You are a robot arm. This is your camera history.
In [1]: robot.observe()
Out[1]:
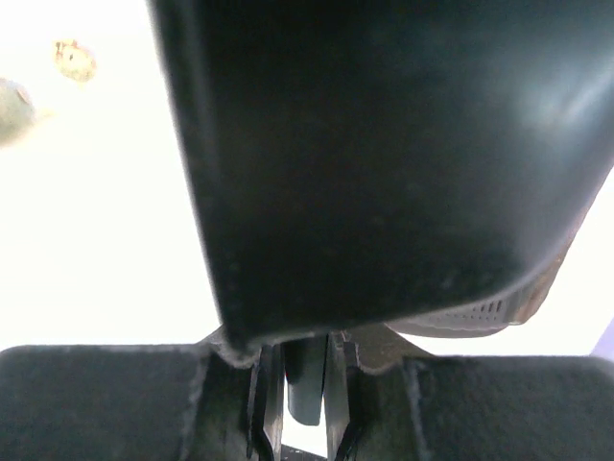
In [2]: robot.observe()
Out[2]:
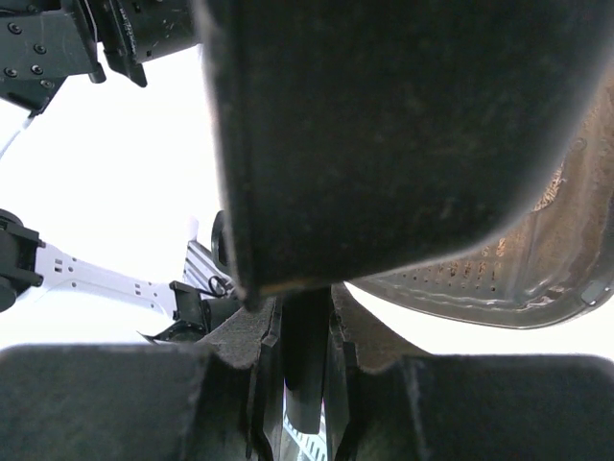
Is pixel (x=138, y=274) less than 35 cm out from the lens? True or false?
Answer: false
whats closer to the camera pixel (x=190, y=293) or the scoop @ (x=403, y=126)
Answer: scoop @ (x=403, y=126)
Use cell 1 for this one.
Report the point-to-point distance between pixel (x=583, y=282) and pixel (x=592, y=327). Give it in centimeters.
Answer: 9.3
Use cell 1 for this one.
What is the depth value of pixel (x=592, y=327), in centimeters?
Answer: 55.0
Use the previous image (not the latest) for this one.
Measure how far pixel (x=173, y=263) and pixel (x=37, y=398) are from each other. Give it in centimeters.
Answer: 26.4
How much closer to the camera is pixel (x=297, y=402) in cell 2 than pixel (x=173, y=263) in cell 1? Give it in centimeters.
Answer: 17.5
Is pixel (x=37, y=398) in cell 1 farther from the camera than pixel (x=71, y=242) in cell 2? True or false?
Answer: false
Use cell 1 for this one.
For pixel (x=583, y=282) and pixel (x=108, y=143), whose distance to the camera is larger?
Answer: pixel (x=583, y=282)
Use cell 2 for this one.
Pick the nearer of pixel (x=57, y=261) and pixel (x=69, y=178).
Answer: pixel (x=57, y=261)
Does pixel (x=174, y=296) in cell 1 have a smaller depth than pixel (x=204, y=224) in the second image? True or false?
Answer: true
